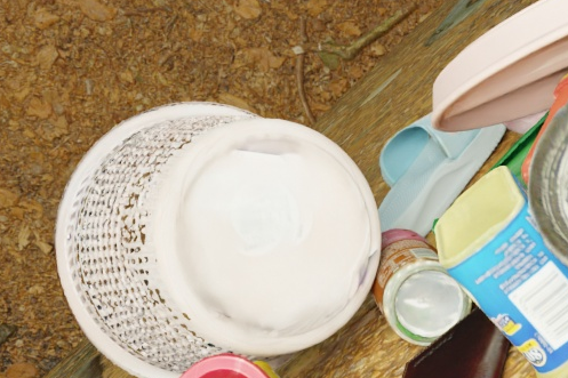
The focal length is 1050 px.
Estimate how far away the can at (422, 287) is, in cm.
72.8
